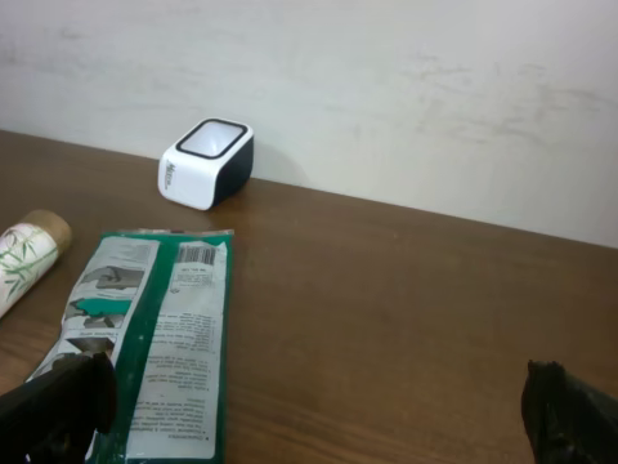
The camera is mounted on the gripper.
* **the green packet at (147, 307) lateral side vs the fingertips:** Left
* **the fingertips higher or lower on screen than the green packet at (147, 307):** Lower
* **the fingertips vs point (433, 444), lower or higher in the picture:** Higher
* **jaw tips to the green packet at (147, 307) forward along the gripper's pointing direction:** 8 inches
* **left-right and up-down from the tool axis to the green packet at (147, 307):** 5 inches to the left; 5 inches down
